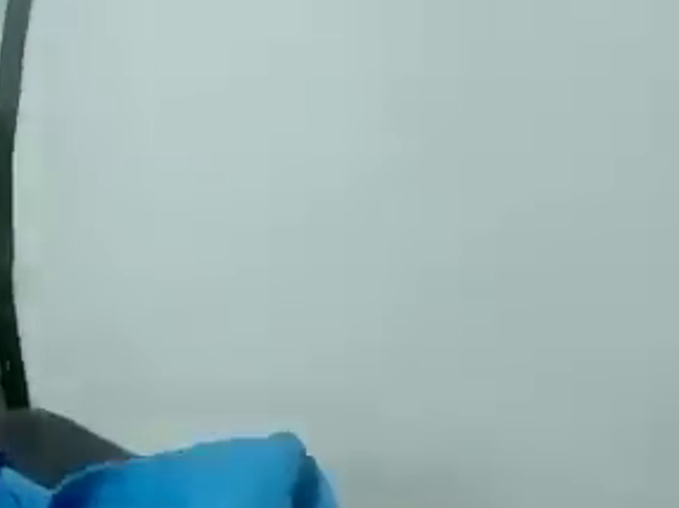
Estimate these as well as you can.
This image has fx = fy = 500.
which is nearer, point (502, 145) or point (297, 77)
That would be point (502, 145).
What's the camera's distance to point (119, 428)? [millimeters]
It's 624 mm away.
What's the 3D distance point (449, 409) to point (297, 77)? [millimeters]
Looks like 294 mm.
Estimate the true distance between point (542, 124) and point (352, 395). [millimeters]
Estimated: 246 mm.
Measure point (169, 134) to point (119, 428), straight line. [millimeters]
Straight line: 405 mm.
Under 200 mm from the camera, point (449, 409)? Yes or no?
No.
